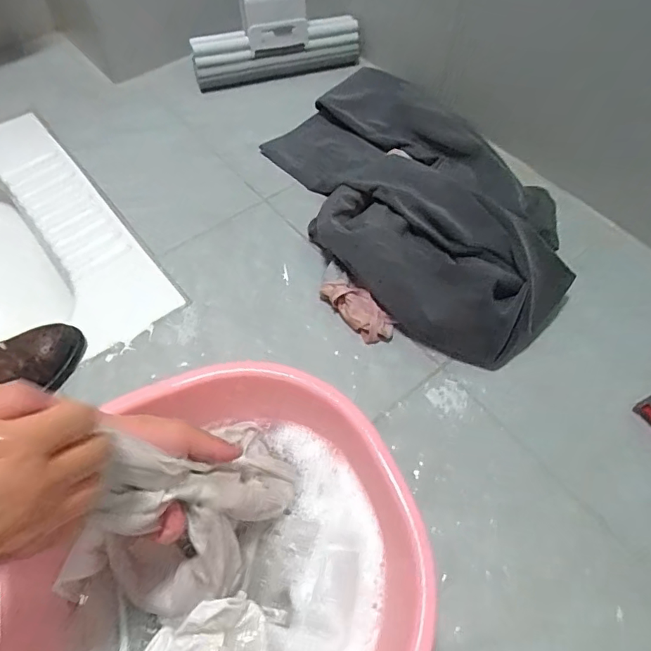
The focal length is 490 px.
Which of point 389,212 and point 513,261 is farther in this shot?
point 389,212

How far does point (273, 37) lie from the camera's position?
0.938 metres

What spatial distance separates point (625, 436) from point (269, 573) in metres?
0.445

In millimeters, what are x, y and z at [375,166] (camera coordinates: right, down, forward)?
(83, -265, 825)

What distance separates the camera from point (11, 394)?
297 millimetres

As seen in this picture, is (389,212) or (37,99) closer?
(389,212)

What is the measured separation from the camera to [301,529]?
0.465 m

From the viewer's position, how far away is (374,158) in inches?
33.56

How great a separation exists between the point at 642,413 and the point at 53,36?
4.091 ft

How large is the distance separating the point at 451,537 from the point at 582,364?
0.280 m

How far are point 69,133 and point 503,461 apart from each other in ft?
3.143

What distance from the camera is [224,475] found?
421 mm

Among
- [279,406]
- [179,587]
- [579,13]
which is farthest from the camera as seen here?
[579,13]

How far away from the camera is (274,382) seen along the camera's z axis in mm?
502

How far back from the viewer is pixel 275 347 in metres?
0.665

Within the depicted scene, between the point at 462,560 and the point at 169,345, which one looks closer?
the point at 462,560

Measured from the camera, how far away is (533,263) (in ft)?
2.255

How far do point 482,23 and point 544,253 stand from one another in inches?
14.15

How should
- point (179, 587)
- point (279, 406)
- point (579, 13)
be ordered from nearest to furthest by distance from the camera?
point (179, 587), point (279, 406), point (579, 13)

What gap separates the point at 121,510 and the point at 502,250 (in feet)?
1.793

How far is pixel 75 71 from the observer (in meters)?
1.003

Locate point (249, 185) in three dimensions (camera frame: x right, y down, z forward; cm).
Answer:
(-12.9, -24.0, 84.4)

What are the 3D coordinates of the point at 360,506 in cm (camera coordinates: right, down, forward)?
(3.4, 17.5, 47.8)
